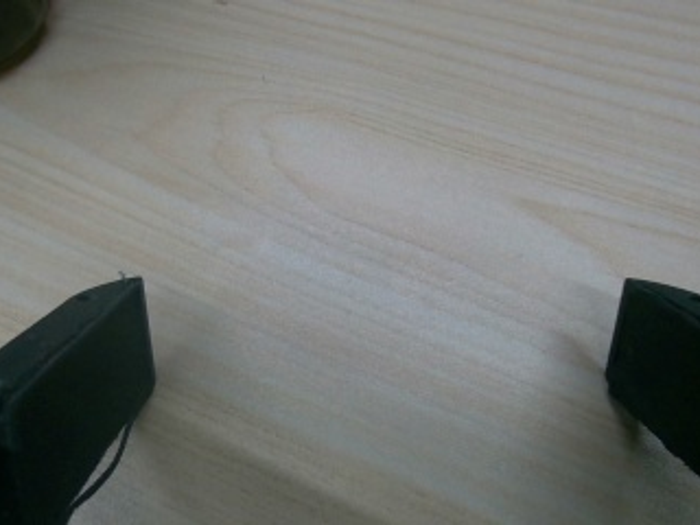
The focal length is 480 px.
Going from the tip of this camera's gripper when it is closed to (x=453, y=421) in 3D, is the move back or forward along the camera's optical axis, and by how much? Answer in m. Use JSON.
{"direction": "back", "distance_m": 0.018}

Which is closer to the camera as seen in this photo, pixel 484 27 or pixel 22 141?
pixel 22 141

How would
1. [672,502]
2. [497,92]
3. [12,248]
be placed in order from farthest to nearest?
1. [497,92]
2. [12,248]
3. [672,502]

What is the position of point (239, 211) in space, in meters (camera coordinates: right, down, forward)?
(-0.027, -0.013, 0.115)

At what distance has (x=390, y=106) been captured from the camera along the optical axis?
13.2cm

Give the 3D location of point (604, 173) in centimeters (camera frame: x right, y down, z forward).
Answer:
(6.5, -2.3, 12.3)

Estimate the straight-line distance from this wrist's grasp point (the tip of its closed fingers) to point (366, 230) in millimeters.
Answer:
14

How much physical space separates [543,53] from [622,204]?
0.06 m

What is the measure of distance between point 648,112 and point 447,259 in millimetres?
76

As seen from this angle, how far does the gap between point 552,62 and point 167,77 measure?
0.11 m

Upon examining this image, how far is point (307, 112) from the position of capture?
0.428ft

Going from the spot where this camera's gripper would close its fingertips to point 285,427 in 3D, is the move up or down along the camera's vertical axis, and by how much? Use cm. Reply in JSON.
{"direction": "down", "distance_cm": 2.6}

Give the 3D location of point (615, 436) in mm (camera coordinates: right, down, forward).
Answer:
(52, 34, 94)

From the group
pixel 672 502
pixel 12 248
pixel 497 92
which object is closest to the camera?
pixel 672 502

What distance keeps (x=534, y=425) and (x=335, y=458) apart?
0.04m

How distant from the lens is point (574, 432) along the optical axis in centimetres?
9.4

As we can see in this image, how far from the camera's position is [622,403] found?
9.4 cm

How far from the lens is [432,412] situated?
0.312ft

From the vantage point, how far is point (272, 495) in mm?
87

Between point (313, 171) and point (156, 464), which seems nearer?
point (156, 464)

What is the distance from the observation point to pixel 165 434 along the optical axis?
92mm

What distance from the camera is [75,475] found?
0.06 meters

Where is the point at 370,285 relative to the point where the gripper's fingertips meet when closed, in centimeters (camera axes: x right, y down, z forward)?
(-0.1, -0.1, -0.5)

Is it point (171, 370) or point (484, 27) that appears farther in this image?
point (484, 27)

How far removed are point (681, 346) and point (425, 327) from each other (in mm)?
46

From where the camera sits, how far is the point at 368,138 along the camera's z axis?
12.7cm

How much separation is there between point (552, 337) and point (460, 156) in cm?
5.1
